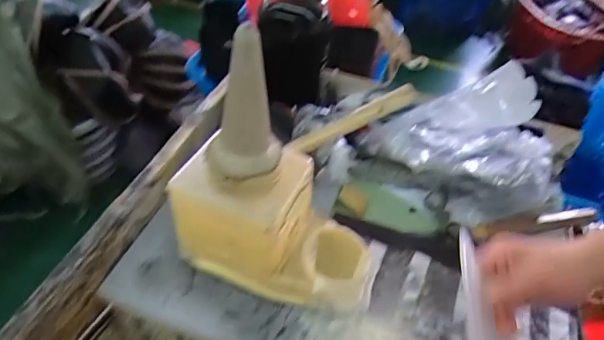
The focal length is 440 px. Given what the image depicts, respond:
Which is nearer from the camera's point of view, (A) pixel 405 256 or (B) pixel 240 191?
(B) pixel 240 191

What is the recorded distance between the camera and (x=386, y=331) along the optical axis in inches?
17.64

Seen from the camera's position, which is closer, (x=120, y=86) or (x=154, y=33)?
(x=120, y=86)

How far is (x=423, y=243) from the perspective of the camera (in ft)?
1.849

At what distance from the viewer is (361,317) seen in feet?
1.490

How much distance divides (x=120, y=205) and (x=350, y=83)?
396mm

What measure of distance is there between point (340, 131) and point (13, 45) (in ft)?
3.446

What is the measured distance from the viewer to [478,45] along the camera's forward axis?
2.120 metres

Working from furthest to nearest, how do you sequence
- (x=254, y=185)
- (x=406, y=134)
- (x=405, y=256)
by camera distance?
(x=406, y=134)
(x=405, y=256)
(x=254, y=185)

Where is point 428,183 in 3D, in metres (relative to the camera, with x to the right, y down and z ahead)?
(0.175, 0.019, 0.610)

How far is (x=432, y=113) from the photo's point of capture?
21.97 inches

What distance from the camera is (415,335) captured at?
45.2 centimetres

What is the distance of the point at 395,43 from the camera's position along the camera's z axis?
3.404ft

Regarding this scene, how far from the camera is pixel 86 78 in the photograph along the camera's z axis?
1150 millimetres

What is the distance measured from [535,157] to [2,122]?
1.190m

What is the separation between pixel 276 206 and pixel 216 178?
61 mm

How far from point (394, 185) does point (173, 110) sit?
0.944m

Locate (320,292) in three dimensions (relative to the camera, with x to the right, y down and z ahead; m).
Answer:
(0.018, 0.124, 0.445)

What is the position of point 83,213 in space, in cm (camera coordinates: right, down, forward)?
(-69.6, 13.9, 139.6)

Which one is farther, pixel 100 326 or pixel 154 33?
pixel 154 33

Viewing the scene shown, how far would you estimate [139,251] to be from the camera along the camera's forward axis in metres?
0.497

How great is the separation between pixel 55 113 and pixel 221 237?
1019 mm

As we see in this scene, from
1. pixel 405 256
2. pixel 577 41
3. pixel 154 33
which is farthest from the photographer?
pixel 577 41
